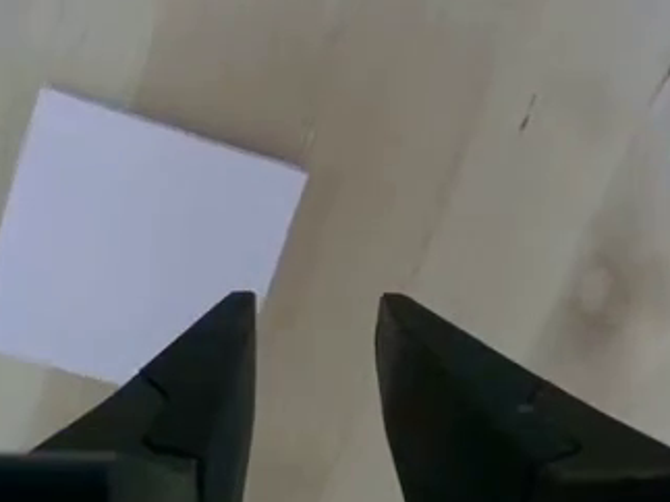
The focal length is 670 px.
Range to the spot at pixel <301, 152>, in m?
0.19 m

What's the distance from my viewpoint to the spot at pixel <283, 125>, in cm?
19 cm

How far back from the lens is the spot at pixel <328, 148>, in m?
0.19 m

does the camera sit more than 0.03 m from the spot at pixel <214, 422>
yes

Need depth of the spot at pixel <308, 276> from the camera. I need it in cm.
20 cm

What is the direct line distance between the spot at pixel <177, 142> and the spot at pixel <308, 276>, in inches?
2 in

